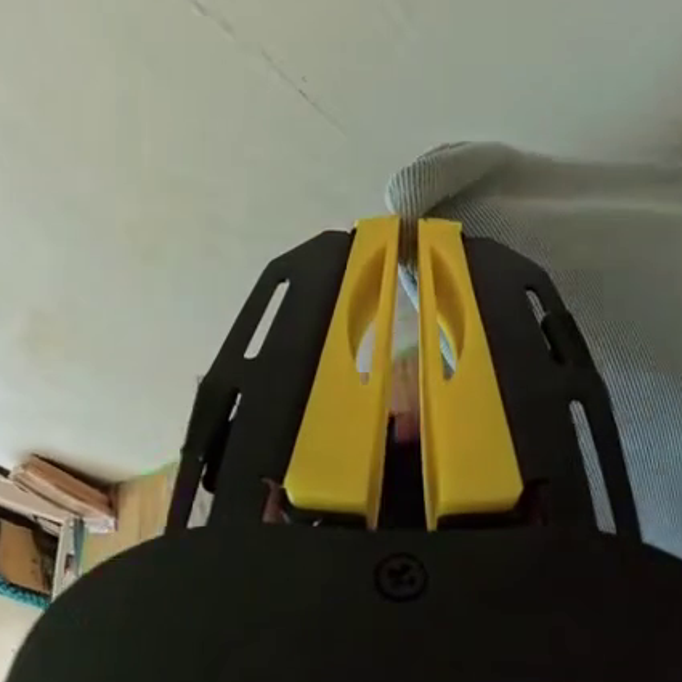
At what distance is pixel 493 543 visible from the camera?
0.05 meters

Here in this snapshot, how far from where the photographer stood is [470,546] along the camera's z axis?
0.05 meters

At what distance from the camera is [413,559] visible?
5.4cm

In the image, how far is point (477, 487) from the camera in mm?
66

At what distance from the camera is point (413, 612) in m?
0.05
